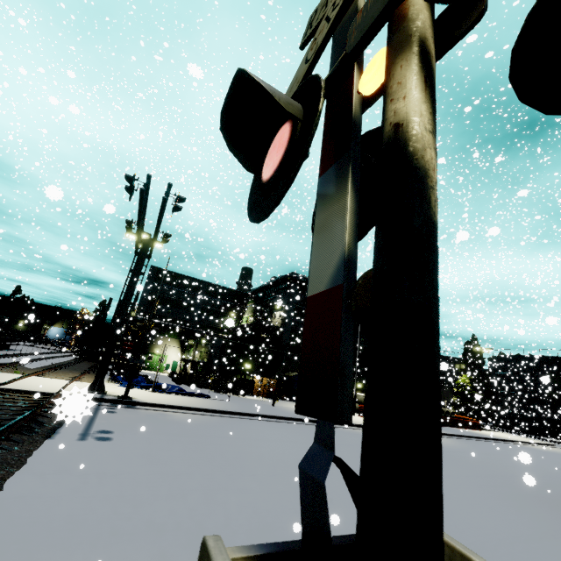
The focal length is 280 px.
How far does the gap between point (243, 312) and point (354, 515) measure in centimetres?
4146

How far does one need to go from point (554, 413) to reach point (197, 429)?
5602 centimetres

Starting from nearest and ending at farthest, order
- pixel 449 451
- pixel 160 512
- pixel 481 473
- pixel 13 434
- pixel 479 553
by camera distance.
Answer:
1. pixel 160 512
2. pixel 479 553
3. pixel 13 434
4. pixel 481 473
5. pixel 449 451

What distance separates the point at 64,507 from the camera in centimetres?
461

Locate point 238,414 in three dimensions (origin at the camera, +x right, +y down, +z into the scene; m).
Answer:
(-2.37, 7.60, 15.94)

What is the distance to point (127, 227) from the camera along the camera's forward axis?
1422cm

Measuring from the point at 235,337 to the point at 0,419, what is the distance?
108ft

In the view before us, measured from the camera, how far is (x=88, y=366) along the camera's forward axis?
28344mm

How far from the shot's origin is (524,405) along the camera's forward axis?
45312 millimetres

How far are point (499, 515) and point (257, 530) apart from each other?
7195mm

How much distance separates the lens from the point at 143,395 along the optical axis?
52.2 ft

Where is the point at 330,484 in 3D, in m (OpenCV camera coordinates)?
(1.40, 5.66, 7.79)

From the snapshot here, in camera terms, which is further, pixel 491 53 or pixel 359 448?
pixel 359 448

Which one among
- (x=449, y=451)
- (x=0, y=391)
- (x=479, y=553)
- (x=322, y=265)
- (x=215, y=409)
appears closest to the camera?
(x=322, y=265)

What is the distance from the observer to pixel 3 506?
4387mm

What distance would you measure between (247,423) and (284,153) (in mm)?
15432

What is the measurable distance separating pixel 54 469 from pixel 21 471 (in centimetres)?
55

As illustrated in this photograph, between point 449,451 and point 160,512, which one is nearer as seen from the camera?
point 160,512

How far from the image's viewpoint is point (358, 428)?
19.3 metres

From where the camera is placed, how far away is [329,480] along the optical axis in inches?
317

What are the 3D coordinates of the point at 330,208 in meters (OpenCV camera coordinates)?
(0.23, -0.33, 1.26)

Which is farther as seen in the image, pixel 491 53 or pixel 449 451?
pixel 449 451

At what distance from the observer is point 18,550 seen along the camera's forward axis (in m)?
3.54
